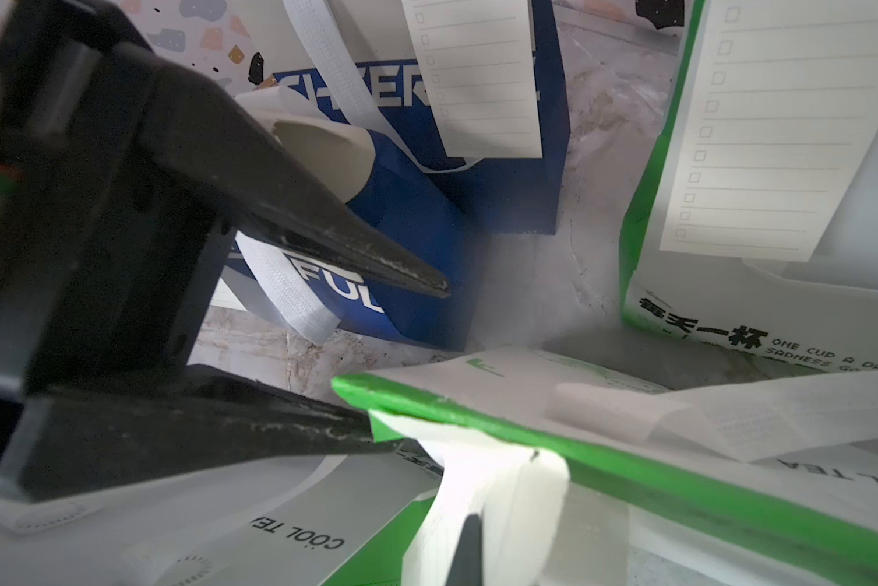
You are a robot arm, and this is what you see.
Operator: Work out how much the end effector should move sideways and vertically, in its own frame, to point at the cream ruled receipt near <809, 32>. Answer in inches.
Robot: Right: 4.6 inches / up: 4.3 inches
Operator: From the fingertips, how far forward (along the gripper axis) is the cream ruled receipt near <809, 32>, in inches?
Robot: 4.3 inches
